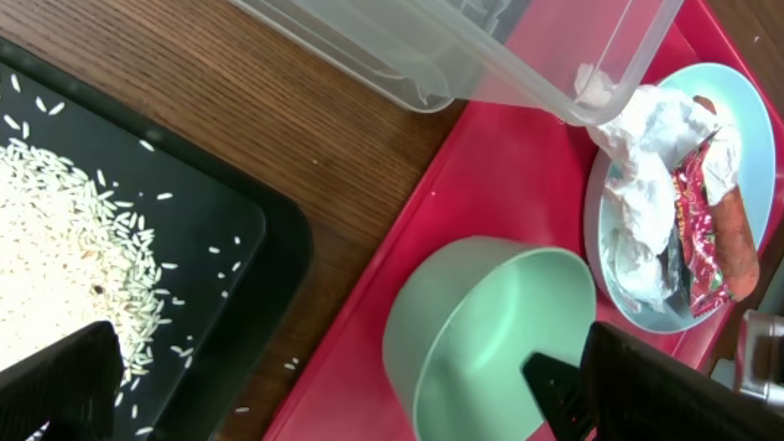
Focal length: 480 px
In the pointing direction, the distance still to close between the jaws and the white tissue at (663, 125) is 7 inches.
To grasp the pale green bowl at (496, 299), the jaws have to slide right.
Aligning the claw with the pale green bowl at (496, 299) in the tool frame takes 3 inches to the right and 4 inches down.
